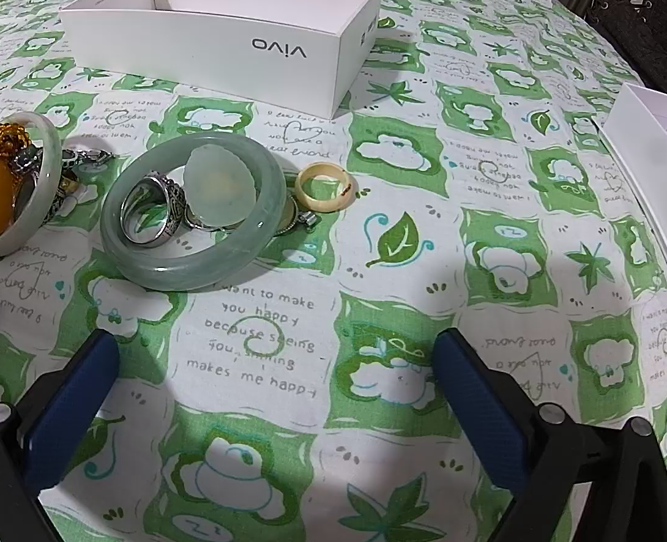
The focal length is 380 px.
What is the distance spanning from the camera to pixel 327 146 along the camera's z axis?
0.161m

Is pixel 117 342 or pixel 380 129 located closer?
pixel 117 342

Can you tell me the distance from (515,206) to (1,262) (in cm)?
22.4

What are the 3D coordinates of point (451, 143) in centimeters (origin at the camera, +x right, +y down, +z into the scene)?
(6.0, -6.0, 17.1)

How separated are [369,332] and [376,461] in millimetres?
41

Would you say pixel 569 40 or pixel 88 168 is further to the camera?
pixel 569 40

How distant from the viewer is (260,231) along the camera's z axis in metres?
0.121

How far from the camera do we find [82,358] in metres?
0.082

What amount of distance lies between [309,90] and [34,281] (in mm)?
145

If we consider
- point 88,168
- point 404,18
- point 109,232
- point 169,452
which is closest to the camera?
point 169,452

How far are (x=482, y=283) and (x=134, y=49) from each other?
0.681ft

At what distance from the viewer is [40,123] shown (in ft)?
0.373

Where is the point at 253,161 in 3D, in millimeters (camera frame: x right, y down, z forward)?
(-30, -41, 136)

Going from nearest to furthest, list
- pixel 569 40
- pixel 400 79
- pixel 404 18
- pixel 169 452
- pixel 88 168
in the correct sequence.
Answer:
1. pixel 169 452
2. pixel 88 168
3. pixel 400 79
4. pixel 404 18
5. pixel 569 40

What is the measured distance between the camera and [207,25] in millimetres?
141

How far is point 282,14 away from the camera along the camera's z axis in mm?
213

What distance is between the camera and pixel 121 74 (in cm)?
17.8

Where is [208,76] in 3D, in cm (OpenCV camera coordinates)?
(-6.2, -10.0, 16.8)

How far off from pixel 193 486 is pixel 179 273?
66 millimetres

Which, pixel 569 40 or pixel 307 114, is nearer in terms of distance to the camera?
pixel 307 114

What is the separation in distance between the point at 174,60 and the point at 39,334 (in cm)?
15.1

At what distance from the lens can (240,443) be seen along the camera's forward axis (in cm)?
9.6

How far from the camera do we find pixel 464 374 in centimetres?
9.5
